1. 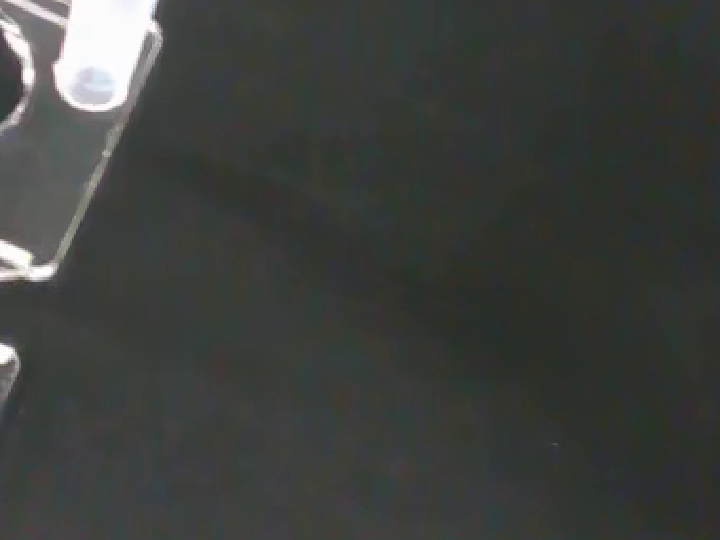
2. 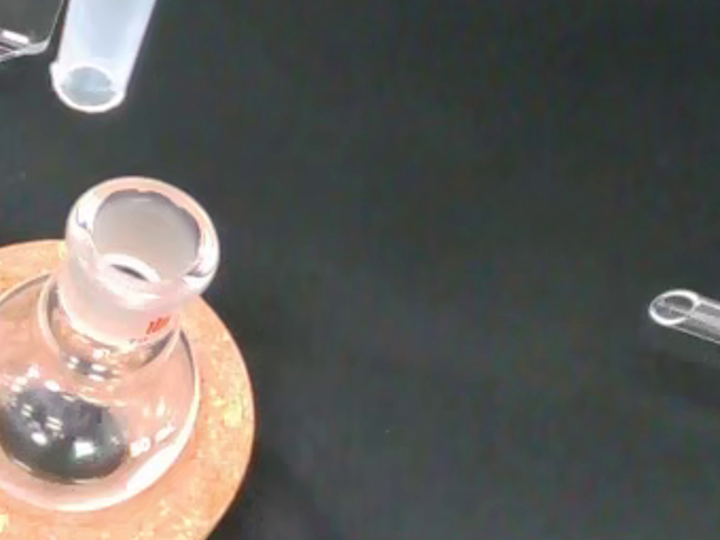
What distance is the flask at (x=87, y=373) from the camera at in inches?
The z-distance from the camera to the flask at (x=87, y=373) is 9.7 inches.
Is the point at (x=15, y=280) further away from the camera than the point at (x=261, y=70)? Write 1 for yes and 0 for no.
0
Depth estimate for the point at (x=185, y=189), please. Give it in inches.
Relative to the camera, the point at (x=185, y=189) sits at a depth of 13.5 inches.
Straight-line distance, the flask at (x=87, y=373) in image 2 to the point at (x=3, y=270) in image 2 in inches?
Straight-line distance, the flask at (x=87, y=373) in image 2 to the point at (x=3, y=270) in image 2: 1.9 inches.
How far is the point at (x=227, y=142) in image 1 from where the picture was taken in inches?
Along the camera's viewing axis, the point at (x=227, y=142) in image 1 is 20.9 inches out.
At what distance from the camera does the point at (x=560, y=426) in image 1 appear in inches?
Measured from the camera, the point at (x=560, y=426) in image 1 is 20.6 inches away.
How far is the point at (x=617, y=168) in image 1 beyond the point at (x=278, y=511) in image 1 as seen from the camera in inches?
Compared with the point at (x=278, y=511) in image 1, the point at (x=617, y=168) in image 1 is farther from the lens by 6.7 inches.
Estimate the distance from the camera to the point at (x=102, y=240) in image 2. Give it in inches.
From where the picture was taken, the point at (x=102, y=240) in image 2 is about 9.0 inches away.
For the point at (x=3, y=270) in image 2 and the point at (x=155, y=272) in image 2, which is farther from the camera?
Comparing the point at (x=155, y=272) in image 2 and the point at (x=3, y=270) in image 2, the more distant object is the point at (x=3, y=270) in image 2.
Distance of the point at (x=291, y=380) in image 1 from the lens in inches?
Measured from the camera, the point at (x=291, y=380) in image 1 is 19.0 inches away.
